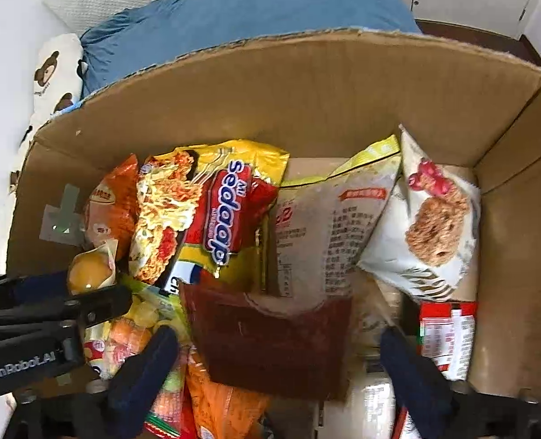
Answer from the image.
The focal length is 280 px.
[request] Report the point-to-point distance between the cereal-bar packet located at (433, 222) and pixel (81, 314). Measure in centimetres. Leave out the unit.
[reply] 18.1
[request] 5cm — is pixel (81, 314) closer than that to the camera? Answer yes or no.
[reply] no
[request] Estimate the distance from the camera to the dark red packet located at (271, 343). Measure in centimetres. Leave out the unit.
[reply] 12.4
